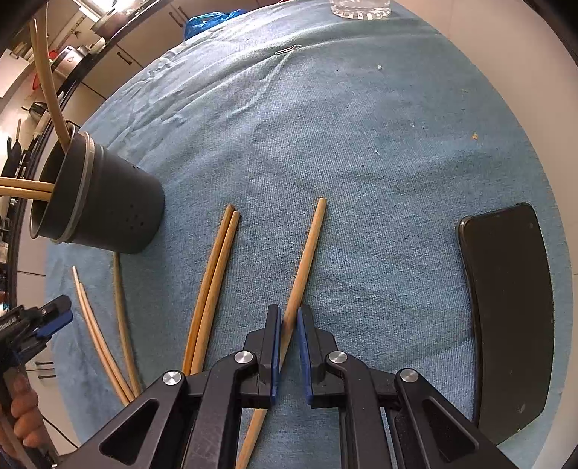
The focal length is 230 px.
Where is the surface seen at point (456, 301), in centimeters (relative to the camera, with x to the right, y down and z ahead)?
(9.7, 3.6, 10.3)

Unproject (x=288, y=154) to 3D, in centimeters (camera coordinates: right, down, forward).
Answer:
(0.0, -5.6, 15.3)

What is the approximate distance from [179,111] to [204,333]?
0.722 ft

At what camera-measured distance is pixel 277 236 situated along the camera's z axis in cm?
14.1

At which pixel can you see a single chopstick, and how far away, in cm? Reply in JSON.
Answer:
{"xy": [307, 251], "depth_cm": 13.0}

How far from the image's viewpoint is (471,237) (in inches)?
3.97

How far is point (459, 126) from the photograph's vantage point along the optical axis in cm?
12.3

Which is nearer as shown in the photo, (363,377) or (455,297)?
(363,377)

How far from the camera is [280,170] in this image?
0.151m

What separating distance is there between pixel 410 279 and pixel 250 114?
170 mm

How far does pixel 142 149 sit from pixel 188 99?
75 millimetres

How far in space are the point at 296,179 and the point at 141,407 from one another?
0.144 m

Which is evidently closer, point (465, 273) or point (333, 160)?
point (465, 273)

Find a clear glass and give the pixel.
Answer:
(360, 6)

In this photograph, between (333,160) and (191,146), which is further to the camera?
(191,146)

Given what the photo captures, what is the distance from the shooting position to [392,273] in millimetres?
118

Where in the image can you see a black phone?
[508, 312]

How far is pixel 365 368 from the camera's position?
70 millimetres

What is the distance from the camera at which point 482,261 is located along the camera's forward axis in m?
0.096

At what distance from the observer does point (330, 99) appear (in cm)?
15.6

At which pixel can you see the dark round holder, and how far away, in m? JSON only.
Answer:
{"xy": [101, 214], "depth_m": 0.117}
